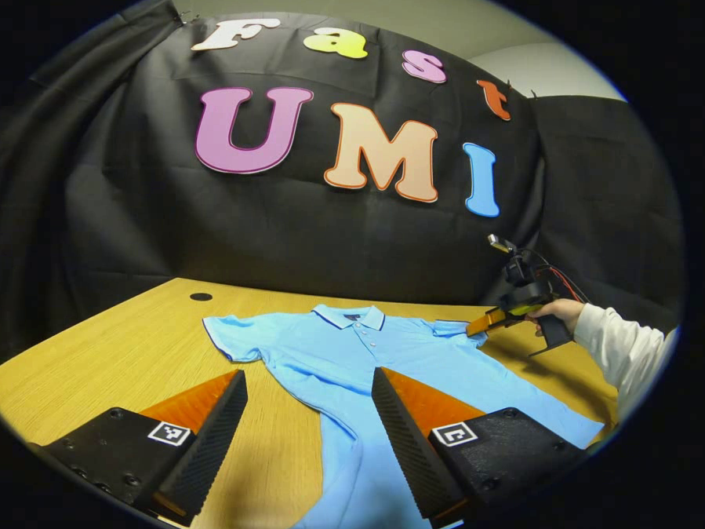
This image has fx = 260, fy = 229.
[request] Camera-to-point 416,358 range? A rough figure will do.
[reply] Looks like 0.37 m.
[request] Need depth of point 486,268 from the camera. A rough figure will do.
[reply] 0.76 m.
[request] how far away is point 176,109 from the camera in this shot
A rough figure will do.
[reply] Close to 0.44 m.
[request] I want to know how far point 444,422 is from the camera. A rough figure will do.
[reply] Roughly 0.08 m from the viewpoint.
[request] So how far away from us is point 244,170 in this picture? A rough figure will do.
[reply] About 0.54 m.
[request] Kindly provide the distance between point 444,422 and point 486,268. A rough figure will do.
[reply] About 0.80 m apart.
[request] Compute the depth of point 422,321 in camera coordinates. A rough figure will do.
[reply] Its depth is about 0.55 m.
